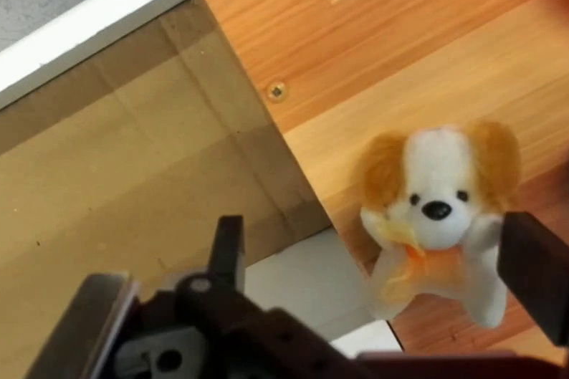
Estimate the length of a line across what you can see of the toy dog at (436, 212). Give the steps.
True size ≈ 5.2 cm
Opposite edges: (430, 293), (443, 126)
Apparent size = sqrt((443 - 430)^2 + (293 - 126)^2) = 168 px
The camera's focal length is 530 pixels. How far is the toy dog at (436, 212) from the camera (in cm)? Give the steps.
Depth = focal length * true size / apparent size = 530 * 5.2 / 168 = 16.4 cm
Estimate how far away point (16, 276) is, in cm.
29.7
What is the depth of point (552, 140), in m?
0.183
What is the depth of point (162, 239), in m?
0.290
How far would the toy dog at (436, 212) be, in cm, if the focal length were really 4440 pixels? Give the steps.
Depth = focal length * true size / apparent size = 4440 * 5.2 / 168 = 137.4 cm
